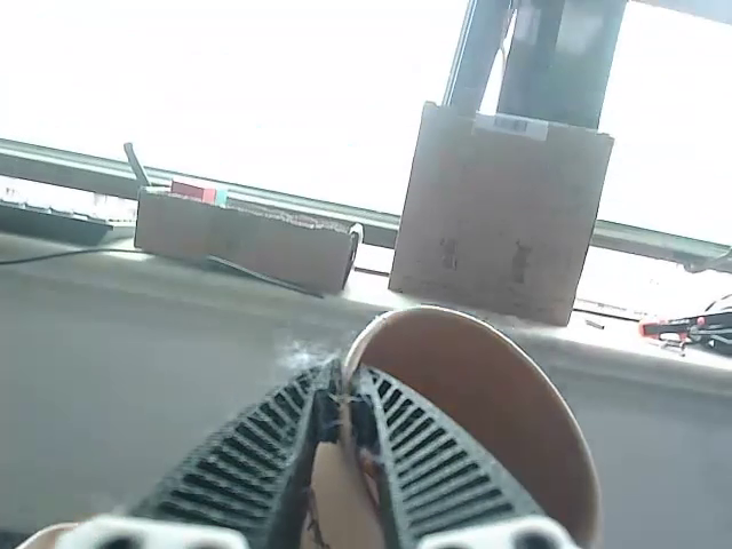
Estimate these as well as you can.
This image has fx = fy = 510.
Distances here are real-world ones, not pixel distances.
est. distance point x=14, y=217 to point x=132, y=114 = 65.7 cm
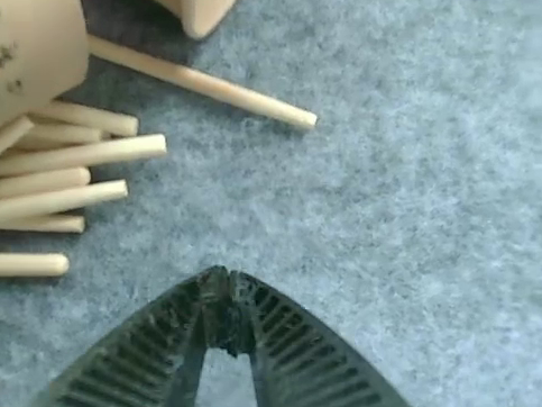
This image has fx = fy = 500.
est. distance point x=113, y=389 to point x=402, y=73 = 12.0 cm
